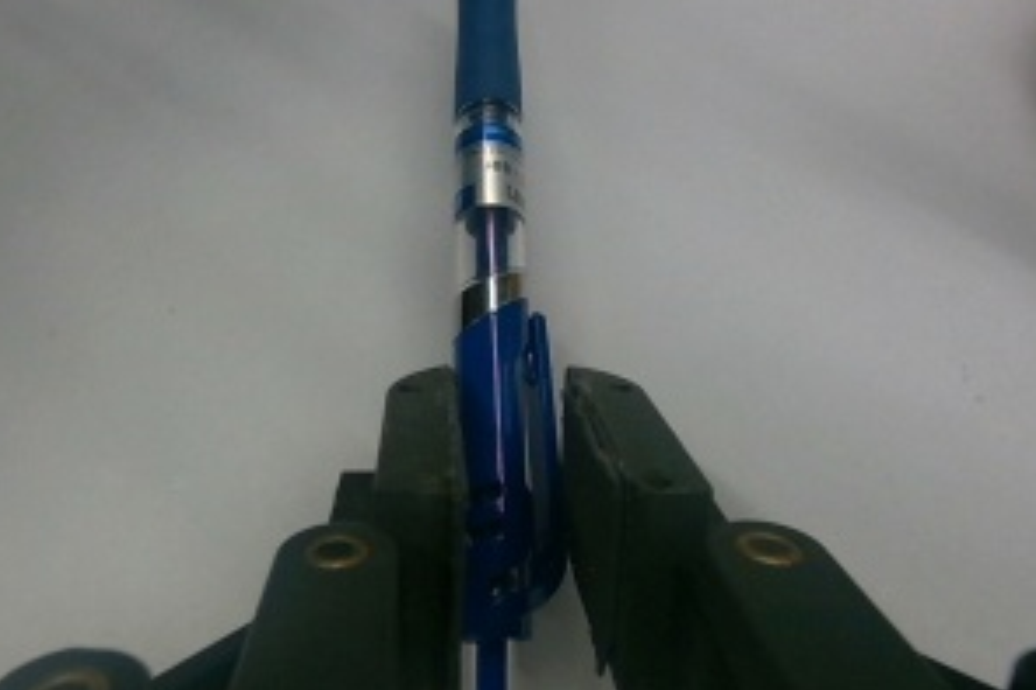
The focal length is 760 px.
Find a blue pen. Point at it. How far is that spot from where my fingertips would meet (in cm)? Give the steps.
Where the fingertips would meet: at (502, 431), depth ~ 11.2 cm
Blue pen: at (502, 366), depth ~ 9.3 cm
Ahead = object depth - fingertip depth = 9.3 - 11.2 = -1.9 cm
Right of the fingertips ~ -0.2 cm
Down from the fingertips ~ -0.9 cm
Straight-line distance = sqrt(ahead**2 + right**2 + down**2) = sqrt((-1.9)**2 + (-0.2)**2 + (-0.9)**2) = 2.1 cm
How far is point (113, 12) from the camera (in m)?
0.170
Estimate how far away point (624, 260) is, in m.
0.135
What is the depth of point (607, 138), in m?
0.147
